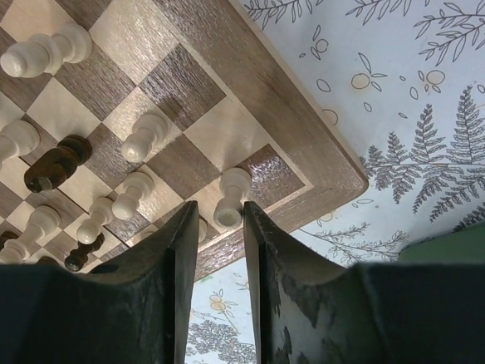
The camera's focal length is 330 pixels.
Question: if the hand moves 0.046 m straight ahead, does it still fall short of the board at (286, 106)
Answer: No

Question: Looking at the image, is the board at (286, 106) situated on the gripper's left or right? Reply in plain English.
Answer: To bring the tool in line with the board at (286, 106), nudge it right.

